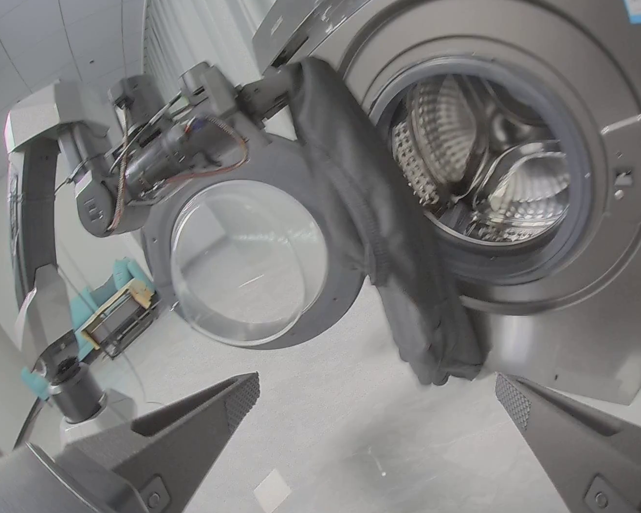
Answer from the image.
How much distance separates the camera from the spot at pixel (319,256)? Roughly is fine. About 19 inches.
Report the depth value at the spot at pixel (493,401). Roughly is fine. About 17 inches.
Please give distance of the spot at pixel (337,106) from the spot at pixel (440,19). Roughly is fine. About 6 inches.
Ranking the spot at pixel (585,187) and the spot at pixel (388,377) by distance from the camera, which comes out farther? The spot at pixel (388,377).
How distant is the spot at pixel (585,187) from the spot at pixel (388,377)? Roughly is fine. About 25 inches.
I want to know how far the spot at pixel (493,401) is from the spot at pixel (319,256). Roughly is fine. About 20 inches.
